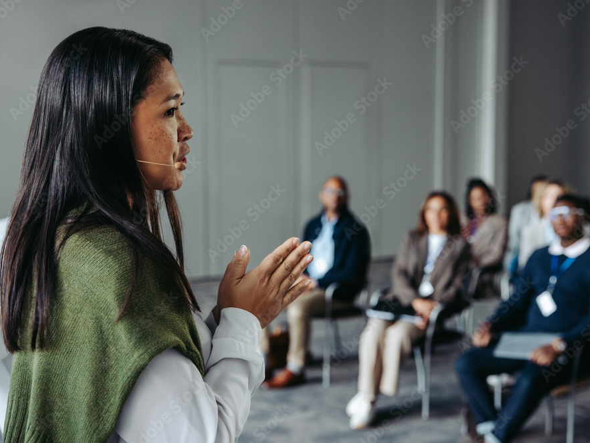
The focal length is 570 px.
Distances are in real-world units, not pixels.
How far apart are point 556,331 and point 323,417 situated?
1.42 metres

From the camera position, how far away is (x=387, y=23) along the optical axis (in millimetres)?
8200

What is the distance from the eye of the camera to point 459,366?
304 centimetres

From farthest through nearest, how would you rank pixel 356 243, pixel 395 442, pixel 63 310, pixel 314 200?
pixel 314 200 > pixel 356 243 > pixel 395 442 > pixel 63 310

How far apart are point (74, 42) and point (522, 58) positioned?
9299 mm

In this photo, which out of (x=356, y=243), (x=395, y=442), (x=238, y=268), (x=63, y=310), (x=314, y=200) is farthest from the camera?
(x=314, y=200)

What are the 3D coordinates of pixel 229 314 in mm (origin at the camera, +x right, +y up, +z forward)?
(-113, -162, 999)

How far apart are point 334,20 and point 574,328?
6.03 metres

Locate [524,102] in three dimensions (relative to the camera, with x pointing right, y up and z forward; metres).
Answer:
(3.69, 1.91, 9.13)

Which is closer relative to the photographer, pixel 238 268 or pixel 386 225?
pixel 238 268

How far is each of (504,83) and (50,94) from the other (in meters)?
8.80

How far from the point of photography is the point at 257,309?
3.36 ft

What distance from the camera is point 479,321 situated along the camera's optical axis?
5.46 m

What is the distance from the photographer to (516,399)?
280 cm

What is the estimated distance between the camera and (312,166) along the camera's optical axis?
7950 mm

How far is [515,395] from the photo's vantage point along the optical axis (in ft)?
9.23

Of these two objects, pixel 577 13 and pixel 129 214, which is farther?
pixel 577 13

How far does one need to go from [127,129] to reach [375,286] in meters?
6.34

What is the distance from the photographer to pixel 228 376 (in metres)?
0.93

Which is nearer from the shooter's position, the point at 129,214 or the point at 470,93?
the point at 129,214

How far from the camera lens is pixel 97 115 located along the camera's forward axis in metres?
0.89

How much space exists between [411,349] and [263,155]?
15.1ft

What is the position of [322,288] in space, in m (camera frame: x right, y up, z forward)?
(0.20, -0.50, 4.29)
